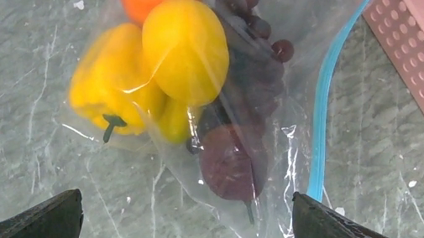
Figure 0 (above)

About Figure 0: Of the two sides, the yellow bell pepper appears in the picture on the left.
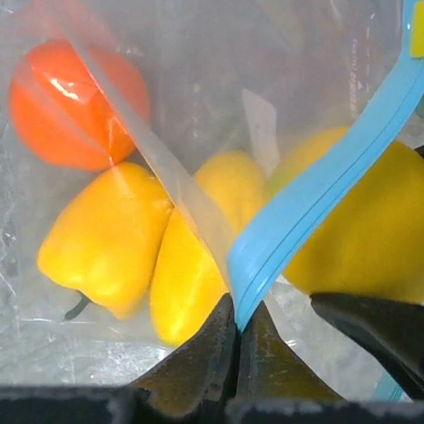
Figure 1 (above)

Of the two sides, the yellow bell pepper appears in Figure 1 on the left.
